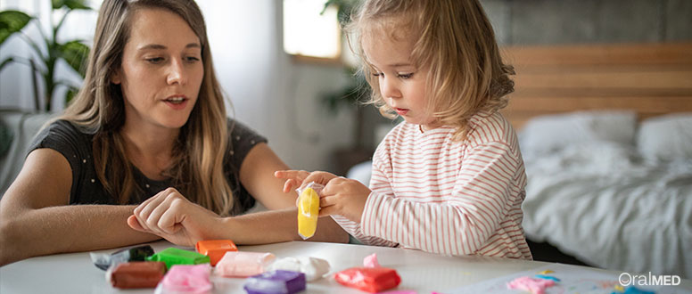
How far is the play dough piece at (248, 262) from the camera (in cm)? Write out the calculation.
Edge pixels: (216, 263), (269, 265)
Physical size ≈ 7.6 cm
Size in pixels = √((269 - 216)² + (265 - 263)²) = 53 px
Focal length ≈ 550 px
Distance = focal length · physical size / size in pixels = 550 · 7.6 / 53 = 78.9 cm
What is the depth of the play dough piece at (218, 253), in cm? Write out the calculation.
Edge pixels: (195, 250), (238, 250)
Physical size ≈ 6.8 cm
Size in pixels = 238 - 195 = 43 px
Distance = focal length · physical size / size in pixels = 550 · 6.8 / 43 = 87.0 cm
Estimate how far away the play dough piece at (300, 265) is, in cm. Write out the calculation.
Edge pixels: (272, 262), (328, 273)
Physical size ≈ 7.9 cm
Size in pixels = √((328 - 272)² + (273 - 262)²) = 57 px
Distance = focal length · physical size / size in pixels = 550 · 7.9 / 57 = 76.2 cm
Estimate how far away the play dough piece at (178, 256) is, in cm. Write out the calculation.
Edge pixels: (147, 260), (202, 254)
Physical size ≈ 8.2 cm
Size in pixels = √((202 - 147)² + (260 - 254)²) = 55 px
Distance = focal length · physical size / size in pixels = 550 · 8.2 / 55 = 82.0 cm
